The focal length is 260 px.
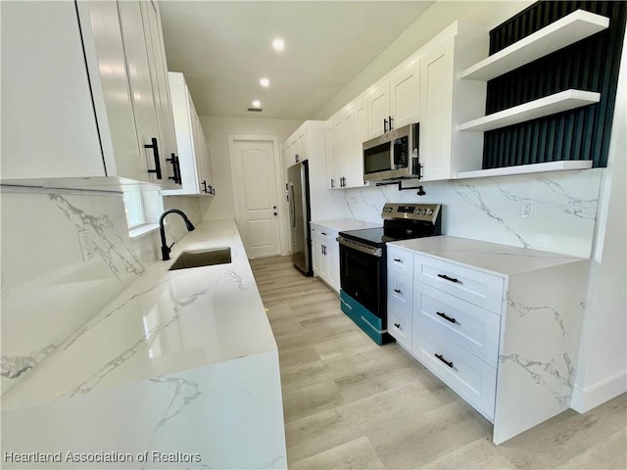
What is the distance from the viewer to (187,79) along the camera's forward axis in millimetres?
3332

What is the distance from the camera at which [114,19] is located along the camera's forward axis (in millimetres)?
787

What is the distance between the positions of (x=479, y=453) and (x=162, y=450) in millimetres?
1518

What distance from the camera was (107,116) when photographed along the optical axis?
2.15 ft

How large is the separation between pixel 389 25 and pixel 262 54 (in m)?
1.36

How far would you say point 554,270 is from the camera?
1365 mm

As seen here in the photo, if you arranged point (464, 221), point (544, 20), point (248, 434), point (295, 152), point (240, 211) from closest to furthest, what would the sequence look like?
point (248, 434)
point (544, 20)
point (464, 221)
point (295, 152)
point (240, 211)

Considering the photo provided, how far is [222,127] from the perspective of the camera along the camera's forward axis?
4.93m

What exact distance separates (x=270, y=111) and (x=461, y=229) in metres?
3.95

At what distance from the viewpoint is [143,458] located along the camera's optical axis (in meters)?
0.64

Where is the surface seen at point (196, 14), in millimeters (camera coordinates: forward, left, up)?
(2213, 1010, 1905)

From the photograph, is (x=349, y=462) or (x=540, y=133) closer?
(x=349, y=462)

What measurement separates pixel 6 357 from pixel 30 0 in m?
0.83

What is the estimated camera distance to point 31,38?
1.83 feet

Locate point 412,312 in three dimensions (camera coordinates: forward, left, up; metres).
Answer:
(1.92, -0.75, -0.58)

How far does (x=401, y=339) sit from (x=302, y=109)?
419 cm

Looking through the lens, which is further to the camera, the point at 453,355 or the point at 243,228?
the point at 243,228

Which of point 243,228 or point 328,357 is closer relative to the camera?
point 328,357

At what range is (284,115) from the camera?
498cm

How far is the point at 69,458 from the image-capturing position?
0.59m

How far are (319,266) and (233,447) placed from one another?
10.1 feet

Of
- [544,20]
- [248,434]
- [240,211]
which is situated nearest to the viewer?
[248,434]

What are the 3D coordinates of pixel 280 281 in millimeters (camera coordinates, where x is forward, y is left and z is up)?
(3963, 507, -719)
